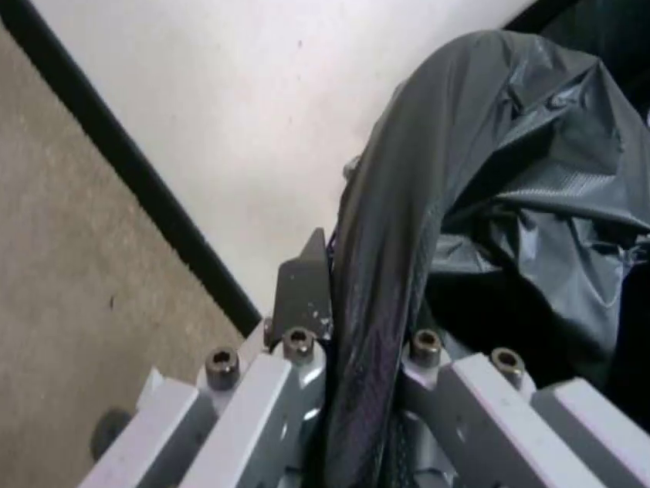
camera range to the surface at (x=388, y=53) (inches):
18.3
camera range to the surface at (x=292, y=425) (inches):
3.4
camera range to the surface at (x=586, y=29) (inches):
15.2
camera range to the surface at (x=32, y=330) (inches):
16.0
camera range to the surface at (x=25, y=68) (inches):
20.1
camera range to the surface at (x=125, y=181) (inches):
22.9
